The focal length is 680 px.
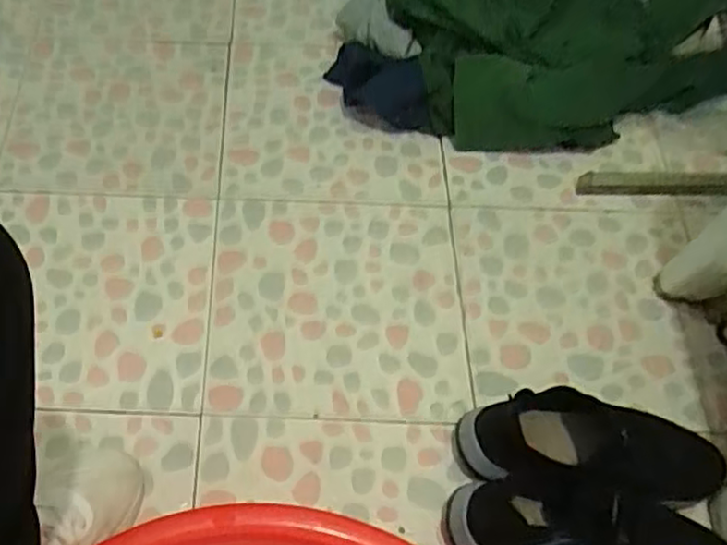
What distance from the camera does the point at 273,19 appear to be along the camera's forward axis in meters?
1.070

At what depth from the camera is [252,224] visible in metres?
0.854

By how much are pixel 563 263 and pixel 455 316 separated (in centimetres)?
16.2

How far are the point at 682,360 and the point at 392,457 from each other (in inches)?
13.83

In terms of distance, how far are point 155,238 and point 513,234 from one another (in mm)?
447

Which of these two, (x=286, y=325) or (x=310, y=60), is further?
(x=310, y=60)

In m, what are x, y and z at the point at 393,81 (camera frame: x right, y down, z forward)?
(0.035, -0.255, 0.956)

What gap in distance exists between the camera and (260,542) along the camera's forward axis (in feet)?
1.667

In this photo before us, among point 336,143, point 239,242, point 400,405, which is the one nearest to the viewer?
point 400,405

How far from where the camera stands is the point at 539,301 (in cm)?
84.5

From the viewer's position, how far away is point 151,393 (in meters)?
0.713

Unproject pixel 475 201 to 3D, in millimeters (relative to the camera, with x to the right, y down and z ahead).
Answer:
(139, -89, 924)

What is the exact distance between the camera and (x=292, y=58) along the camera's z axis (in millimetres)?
1024

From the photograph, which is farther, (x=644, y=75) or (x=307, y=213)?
(x=644, y=75)

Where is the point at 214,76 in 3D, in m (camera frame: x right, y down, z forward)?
(-0.215, -0.279, 0.973)

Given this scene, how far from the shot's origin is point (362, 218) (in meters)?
0.884

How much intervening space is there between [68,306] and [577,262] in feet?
2.013

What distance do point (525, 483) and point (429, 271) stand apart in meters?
0.282

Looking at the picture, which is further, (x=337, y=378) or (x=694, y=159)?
(x=694, y=159)

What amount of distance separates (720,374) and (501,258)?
26.5cm

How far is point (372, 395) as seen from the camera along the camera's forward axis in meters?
0.748

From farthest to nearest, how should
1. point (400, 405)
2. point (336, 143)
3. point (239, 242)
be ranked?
point (336, 143) → point (239, 242) → point (400, 405)

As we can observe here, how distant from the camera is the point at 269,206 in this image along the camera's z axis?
0.873m
